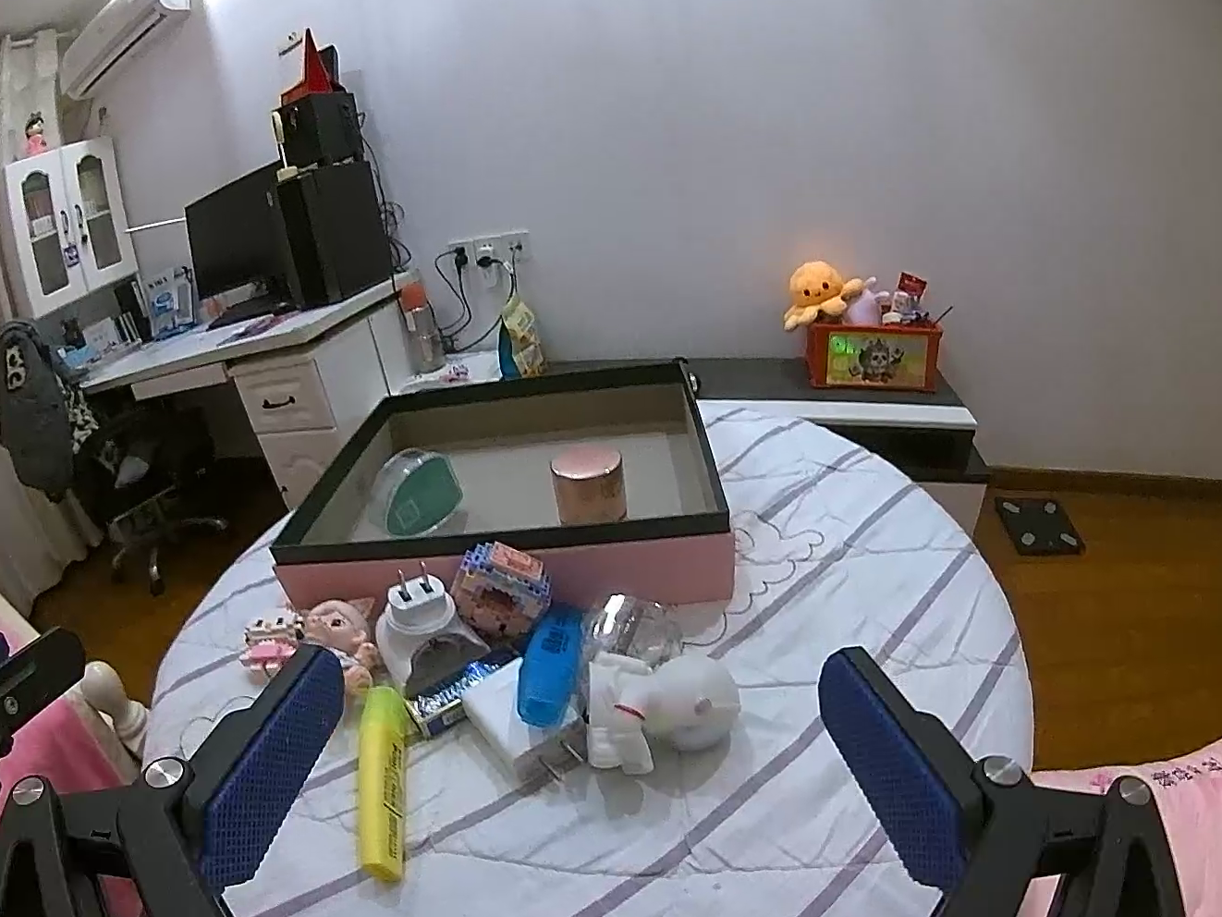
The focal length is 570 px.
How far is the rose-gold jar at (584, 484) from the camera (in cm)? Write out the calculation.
Physical size ≈ 4.3 cm
Opposite edges: (554, 488), (623, 481)
Size in pixels = √((623 - 554)² + (488 - 481)²) = 69 px
Depth = focal length · physical size / size in pixels = 570 · 4.3 / 69 = 35.5 cm
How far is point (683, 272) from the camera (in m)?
1.395
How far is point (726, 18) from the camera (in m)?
0.992
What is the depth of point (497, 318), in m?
1.566
